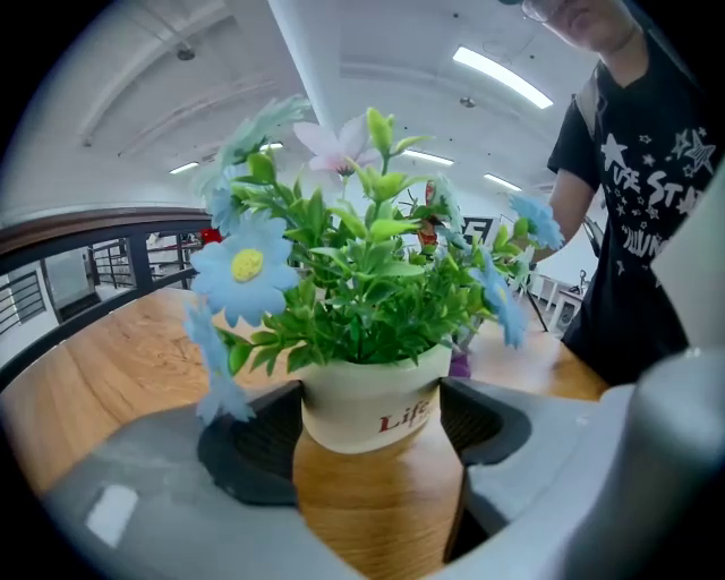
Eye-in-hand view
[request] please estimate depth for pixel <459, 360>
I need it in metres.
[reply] 0.208 metres
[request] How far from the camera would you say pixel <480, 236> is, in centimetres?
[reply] 20.2 centimetres
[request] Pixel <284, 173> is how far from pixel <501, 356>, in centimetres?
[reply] 554.4 centimetres
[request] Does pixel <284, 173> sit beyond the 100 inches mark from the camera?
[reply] yes
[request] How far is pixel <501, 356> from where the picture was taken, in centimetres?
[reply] 21.5 centimetres
